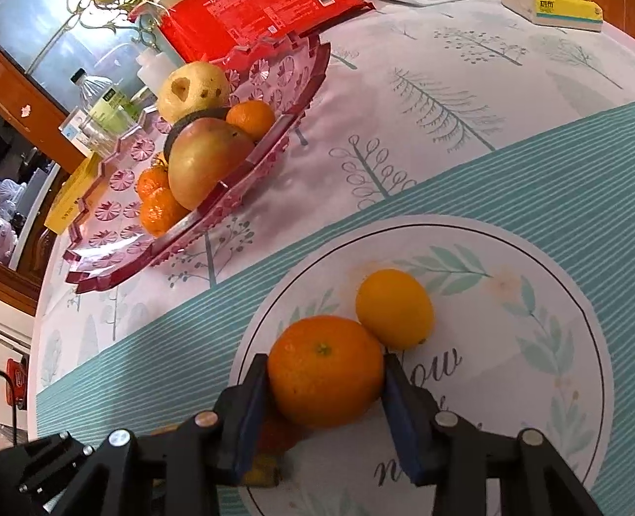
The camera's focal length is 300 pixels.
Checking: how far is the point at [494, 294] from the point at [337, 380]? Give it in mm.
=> 87 millimeters
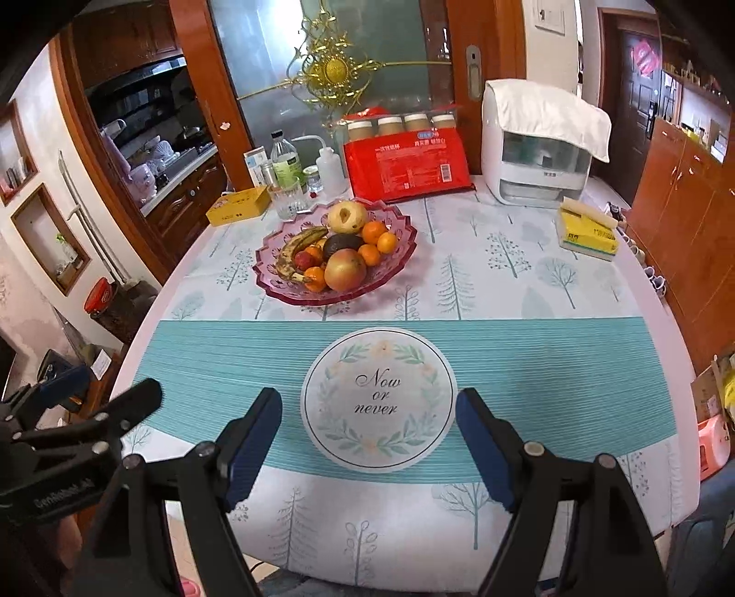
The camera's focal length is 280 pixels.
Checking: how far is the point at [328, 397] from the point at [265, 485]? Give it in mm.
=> 147 millimeters
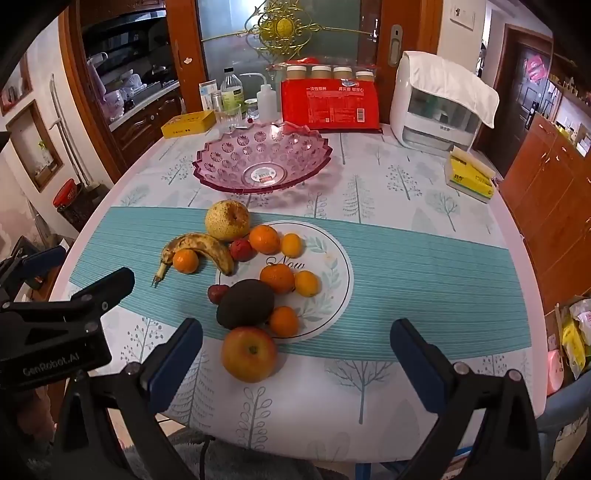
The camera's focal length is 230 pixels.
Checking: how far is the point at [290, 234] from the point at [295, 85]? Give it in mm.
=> 438 millimeters
